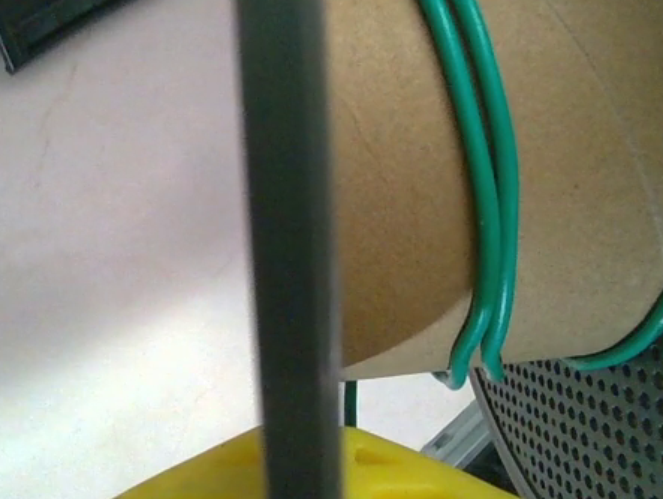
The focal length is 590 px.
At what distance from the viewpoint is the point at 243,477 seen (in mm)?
75

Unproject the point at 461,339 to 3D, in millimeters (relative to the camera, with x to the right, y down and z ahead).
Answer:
(20, 14, 94)

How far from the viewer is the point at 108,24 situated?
43.1cm

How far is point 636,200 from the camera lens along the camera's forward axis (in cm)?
8.9

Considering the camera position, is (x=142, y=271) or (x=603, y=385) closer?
(x=603, y=385)

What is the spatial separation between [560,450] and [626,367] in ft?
0.11

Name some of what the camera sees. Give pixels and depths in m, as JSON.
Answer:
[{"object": "cardboard core", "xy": [587, 137], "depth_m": 0.086}]

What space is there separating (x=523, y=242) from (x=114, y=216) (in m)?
0.36

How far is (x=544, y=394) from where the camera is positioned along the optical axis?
0.14 metres

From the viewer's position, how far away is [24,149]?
0.38 m

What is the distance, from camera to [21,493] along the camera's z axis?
33.8cm

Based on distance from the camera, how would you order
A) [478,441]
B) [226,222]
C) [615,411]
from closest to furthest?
[615,411] → [226,222] → [478,441]

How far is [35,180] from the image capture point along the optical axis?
14.86 inches

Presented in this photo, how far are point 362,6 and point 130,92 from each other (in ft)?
1.28

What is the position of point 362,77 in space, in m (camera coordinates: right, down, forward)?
(0.004, -0.023, 0.080)

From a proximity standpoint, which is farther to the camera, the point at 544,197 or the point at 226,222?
the point at 226,222

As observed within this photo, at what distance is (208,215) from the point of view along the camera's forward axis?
0.45 m

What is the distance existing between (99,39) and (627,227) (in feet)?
1.40
